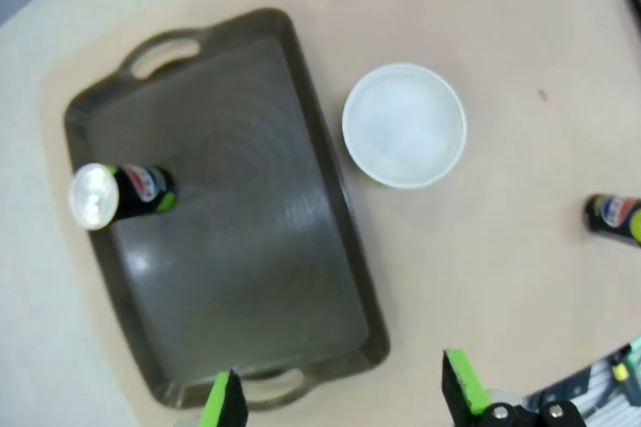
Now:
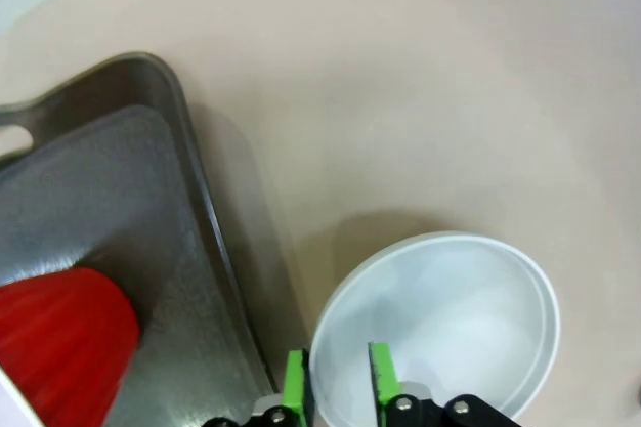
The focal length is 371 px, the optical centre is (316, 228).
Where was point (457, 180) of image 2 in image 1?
[395, 58]
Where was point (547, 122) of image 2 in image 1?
[440, 32]
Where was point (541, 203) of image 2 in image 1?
[443, 69]
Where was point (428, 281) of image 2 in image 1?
[385, 95]
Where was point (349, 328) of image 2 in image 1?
[350, 116]
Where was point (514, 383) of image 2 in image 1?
[443, 149]
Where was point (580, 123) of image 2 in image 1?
[461, 32]
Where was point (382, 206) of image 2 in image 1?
[361, 68]
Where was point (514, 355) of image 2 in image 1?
[439, 134]
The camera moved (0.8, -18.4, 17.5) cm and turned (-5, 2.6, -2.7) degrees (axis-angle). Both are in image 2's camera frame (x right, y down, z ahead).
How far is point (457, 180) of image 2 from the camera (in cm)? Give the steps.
In image 1: (395, 58)
Lens distortion: too large to triangulate
Estimated depth ≈ 17.2 cm
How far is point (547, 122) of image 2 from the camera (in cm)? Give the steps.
In image 1: (440, 32)
Lens distortion: too large to triangulate
Estimated depth ≈ 16.8 cm
